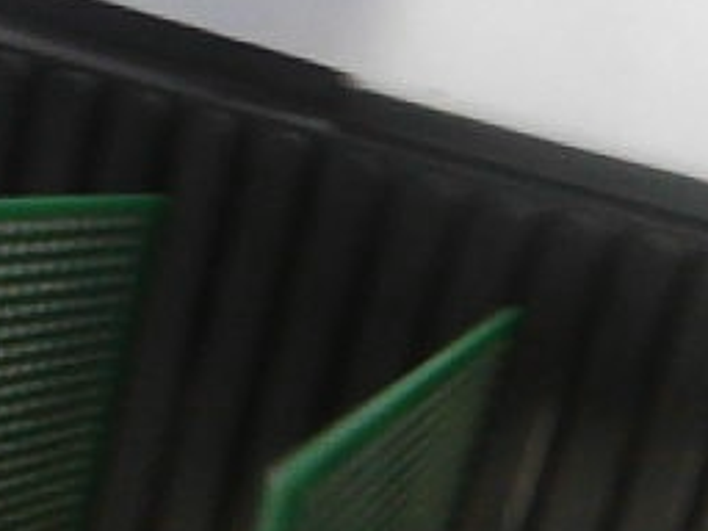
Estimate the camera's range to pixel (250, 12). Tell me briefly. -> It's about 20.3 cm away.
Checking: how far is pixel (103, 463) from my camera right now? Tell me briefly. -> Roughly 17.8 cm from the viewpoint.
Estimate the distance from the camera to pixel (186, 446). Tell me briefly. -> Its depth is about 17.5 cm.
Does pixel (485, 29) or pixel (446, 524) sit farther from the camera? Tell me briefly. -> Pixel (485, 29) sits farther back.
distance camera pixel (620, 413)
Tell me briefly. -> Roughly 16.4 cm.
